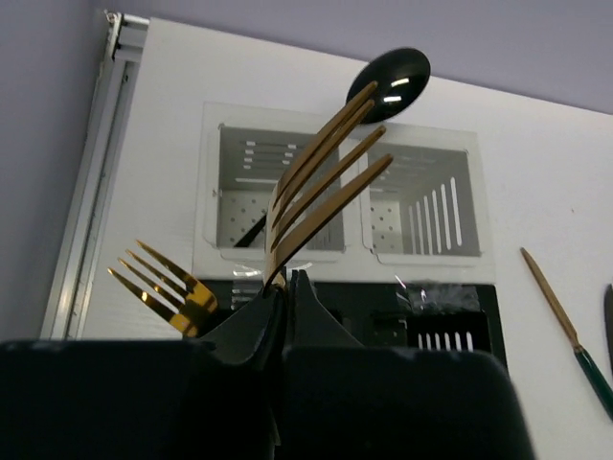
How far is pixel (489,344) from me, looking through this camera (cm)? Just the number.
22.5
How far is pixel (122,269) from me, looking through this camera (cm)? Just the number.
31.1
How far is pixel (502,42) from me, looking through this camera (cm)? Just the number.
39.2
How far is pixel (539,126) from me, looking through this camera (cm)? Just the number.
45.4
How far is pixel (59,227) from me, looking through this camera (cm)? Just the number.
33.4
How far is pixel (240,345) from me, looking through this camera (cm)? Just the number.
7.5
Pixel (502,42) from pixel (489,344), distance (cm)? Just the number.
33.0
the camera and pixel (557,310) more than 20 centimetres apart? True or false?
True.
